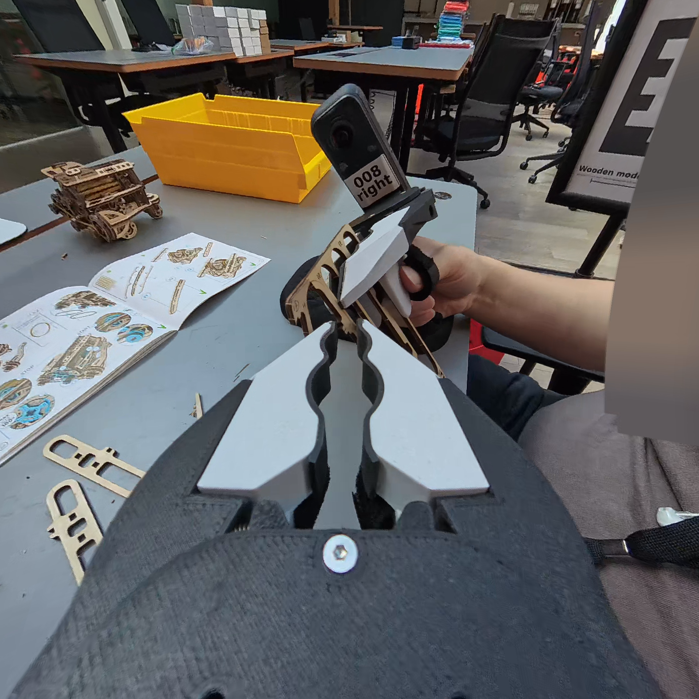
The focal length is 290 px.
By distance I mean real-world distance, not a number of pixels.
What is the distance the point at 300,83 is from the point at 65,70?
2832mm

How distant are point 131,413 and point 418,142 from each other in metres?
2.83

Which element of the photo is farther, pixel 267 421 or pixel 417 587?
pixel 267 421

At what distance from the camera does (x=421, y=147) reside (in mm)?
2324

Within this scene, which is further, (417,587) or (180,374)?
(180,374)

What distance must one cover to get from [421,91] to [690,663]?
11.454 ft

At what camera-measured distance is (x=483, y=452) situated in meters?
0.07

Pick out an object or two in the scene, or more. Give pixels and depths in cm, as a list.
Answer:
- grey table (226, 378): 25.7 cm
- yellow bin (234, 151): 45.3 cm
- open instruction booklet (113, 321): 28.5 cm
- built wooden model (102, 198): 36.0 cm

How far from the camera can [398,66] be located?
49.69 inches

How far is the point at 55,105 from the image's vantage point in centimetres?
349.0

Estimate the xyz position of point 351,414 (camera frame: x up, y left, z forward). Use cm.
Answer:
(-5.3, -0.2, 23.9)

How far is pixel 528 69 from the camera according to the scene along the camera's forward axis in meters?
1.74

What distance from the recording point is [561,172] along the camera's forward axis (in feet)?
1.82

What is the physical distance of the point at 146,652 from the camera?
40mm

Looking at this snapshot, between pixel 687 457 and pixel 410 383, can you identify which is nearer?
pixel 410 383

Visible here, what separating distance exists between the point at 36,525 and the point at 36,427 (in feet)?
0.24

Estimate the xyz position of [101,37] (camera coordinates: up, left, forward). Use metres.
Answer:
(3.875, 3.079, 3.640)

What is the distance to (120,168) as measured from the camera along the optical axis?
1.221 ft
